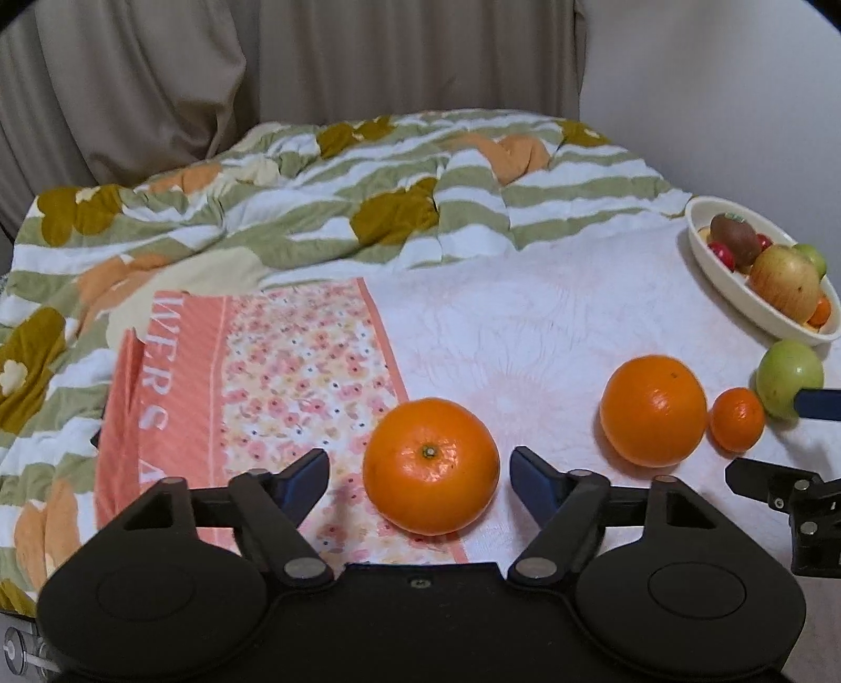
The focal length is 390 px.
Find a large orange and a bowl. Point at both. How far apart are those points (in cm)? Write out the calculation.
Large orange: pixel (431, 464), depth ~ 14.6 cm
Bowl: pixel (736, 283), depth ~ 21.8 cm
Difference across the image ~ 25.3 cm
Depth difference = 21.8 - 14.6 = 7.2 cm
Straight-line distance = sqrt(difference across the image**2 + depth difference**2) = sqrt(25.3**2 + 7.2**2) = 26.3 cm
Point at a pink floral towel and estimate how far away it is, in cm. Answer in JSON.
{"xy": [252, 394], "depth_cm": 21.8}
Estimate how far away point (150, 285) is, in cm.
51.7
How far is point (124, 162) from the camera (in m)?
0.797
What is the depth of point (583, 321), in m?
0.242
